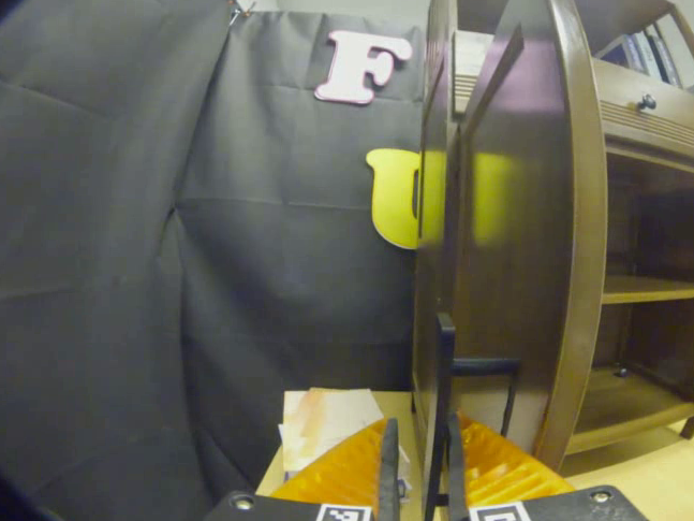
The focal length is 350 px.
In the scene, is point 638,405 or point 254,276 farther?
point 254,276

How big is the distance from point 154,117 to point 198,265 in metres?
0.437

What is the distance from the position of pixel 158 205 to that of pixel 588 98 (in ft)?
2.742

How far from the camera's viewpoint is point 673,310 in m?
0.524

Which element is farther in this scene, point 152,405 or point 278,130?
point 278,130

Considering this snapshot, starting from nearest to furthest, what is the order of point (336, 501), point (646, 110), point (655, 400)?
point (336, 501)
point (646, 110)
point (655, 400)

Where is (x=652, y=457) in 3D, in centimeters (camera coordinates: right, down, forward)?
(59.5, 48.8, 37.8)

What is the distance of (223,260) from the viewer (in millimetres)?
859

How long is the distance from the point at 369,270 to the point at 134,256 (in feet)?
1.983

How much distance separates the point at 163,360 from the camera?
69.4 centimetres

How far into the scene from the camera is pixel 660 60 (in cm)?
40.8

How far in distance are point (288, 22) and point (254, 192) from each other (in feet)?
2.366

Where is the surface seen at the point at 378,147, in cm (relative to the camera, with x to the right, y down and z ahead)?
(8.1, -37.5, 95.6)

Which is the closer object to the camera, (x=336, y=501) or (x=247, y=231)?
(x=336, y=501)

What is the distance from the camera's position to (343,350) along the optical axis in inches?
36.31

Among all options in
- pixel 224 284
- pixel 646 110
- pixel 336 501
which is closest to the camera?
pixel 336 501

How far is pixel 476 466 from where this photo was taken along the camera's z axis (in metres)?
0.083

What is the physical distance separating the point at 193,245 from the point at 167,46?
61.1 cm

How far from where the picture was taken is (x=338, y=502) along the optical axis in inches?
2.86

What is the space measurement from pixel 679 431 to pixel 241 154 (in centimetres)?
138.6

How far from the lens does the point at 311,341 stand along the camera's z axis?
910mm

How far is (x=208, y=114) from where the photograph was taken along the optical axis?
850 millimetres

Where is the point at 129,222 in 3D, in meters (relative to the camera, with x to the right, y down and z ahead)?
(-0.479, -0.085, 0.633)
